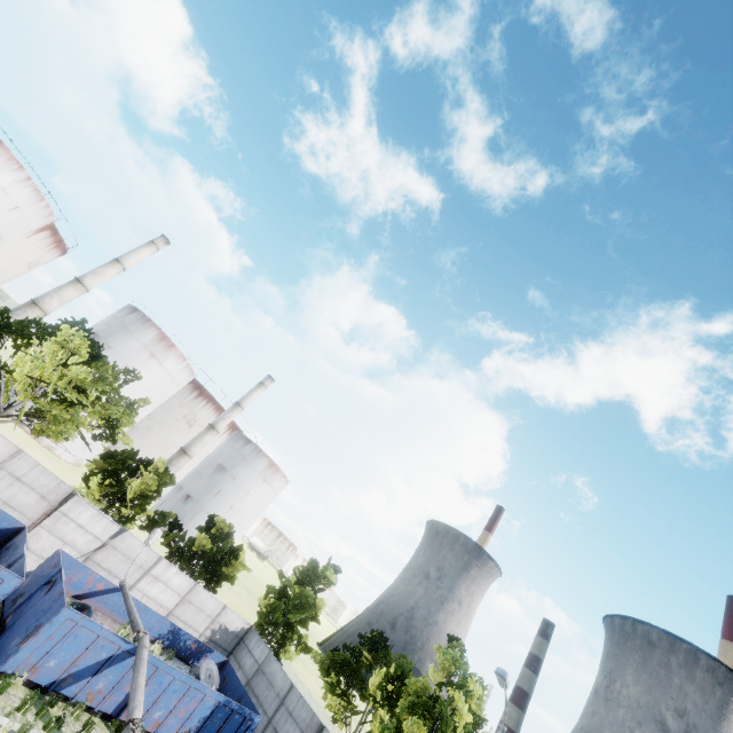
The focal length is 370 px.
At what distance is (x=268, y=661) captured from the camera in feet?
73.9

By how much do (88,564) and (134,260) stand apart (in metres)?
38.5

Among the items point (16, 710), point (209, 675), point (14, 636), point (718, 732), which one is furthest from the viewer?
point (718, 732)

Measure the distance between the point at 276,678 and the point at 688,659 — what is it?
8507 centimetres

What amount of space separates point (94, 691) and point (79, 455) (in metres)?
38.4

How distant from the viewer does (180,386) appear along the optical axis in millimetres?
51312

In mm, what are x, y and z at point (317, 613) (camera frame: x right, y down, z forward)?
(-3677, 18646, 27688)

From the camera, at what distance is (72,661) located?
499 inches

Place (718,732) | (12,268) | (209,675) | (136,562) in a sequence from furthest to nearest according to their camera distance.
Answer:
(12,268)
(718,732)
(136,562)
(209,675)

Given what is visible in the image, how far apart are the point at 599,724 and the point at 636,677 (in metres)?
10.7

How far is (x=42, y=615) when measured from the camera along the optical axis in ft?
40.9

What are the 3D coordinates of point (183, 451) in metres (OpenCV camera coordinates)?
(-24.94, 11.65, 50.03)

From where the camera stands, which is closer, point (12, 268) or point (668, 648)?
point (668, 648)

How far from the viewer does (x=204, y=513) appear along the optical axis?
5269 centimetres

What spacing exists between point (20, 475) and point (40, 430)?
13.6 ft

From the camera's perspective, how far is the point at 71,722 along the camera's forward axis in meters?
12.3

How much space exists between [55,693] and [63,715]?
4.06ft

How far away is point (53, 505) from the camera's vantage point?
1755 centimetres

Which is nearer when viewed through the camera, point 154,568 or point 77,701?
point 77,701

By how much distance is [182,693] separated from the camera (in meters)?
15.2

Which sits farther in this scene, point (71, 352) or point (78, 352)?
point (71, 352)

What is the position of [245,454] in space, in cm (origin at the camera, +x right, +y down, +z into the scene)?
(-1898, 1376, 5756)

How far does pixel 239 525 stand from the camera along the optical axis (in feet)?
183
